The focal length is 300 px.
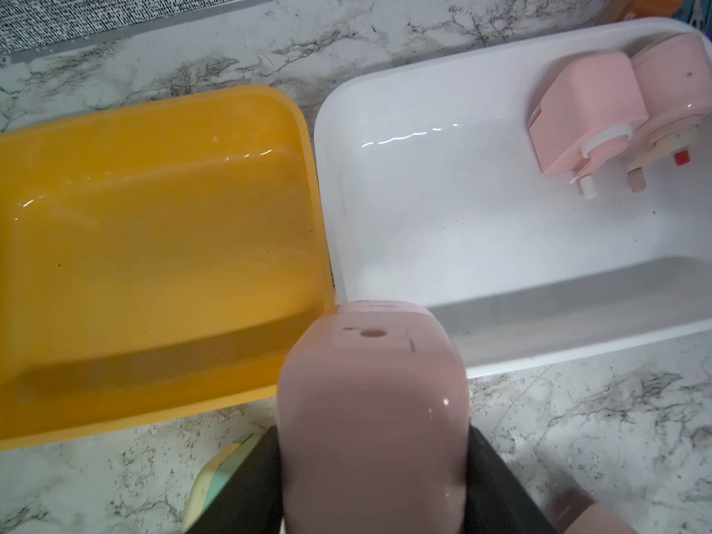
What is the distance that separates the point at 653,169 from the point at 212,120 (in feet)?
1.42

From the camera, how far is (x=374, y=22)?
13.45 inches

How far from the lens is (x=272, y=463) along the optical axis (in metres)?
0.08

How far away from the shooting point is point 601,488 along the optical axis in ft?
0.84

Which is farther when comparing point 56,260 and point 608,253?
point 56,260

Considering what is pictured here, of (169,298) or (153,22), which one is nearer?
(169,298)

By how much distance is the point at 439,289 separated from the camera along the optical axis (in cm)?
29.0

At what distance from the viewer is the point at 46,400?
299 mm

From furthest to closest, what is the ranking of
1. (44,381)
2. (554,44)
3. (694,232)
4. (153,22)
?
(153,22), (44,381), (694,232), (554,44)

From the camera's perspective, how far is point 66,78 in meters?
0.36

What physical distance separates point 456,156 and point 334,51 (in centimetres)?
17.8

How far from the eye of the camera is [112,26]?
36.4 centimetres

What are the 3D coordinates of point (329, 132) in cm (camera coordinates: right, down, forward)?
(-2.3, -11.1, 26.8)

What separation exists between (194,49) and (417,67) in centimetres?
26.6

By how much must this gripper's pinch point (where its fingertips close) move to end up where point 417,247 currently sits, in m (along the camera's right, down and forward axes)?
(0.058, -0.070, 0.203)

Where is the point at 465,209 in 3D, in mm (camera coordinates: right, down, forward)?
(112, -54, 300)

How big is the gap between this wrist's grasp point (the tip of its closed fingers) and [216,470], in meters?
0.17

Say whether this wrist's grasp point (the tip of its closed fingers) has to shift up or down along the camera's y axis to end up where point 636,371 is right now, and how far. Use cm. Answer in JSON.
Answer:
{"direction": "down", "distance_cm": 4.0}

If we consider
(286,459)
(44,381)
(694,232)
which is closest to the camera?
(286,459)

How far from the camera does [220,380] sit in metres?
0.29

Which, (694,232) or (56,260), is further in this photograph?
(56,260)

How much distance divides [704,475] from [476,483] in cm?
35.7

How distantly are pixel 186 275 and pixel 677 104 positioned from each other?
1.471 ft

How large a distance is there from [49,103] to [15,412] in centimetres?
30.9

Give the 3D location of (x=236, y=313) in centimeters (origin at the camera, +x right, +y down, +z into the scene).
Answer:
(-11.9, 4.4, 30.3)

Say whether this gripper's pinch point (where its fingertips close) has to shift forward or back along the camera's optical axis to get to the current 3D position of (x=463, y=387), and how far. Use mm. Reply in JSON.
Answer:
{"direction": "back", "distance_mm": 23}

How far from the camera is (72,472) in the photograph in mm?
294
